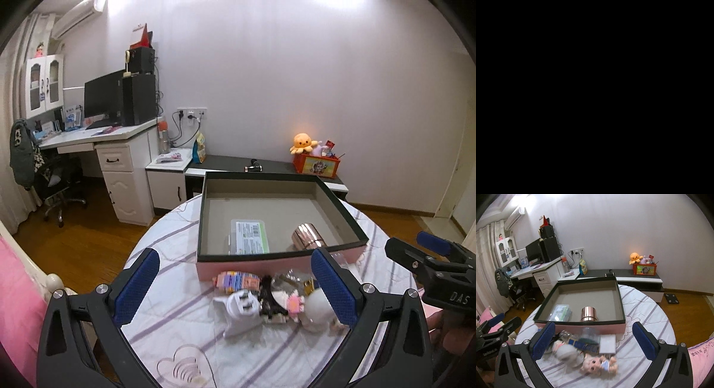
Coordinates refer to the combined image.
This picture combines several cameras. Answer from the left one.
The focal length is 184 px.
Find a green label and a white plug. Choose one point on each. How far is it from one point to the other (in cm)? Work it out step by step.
Green label: pixel (249, 236), depth ≈ 28.0 cm
White plug: pixel (241, 304), depth ≈ 17.1 cm
Offset in the image plane ≈ 5.5 cm
Depth offset = 28.0 - 17.1 = 10.9 cm
Total distance = sqrt(offset in the image plane^2 + depth offset^2) = sqrt(5.5^2 + 10.9^2) = 12.2 cm
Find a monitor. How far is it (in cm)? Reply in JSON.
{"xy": [104, 101], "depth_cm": 111.7}
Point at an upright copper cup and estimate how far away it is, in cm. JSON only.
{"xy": [306, 237], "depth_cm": 27.4}
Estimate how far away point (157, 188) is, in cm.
127.6
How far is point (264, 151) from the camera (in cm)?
145.5
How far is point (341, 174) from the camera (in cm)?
148.3
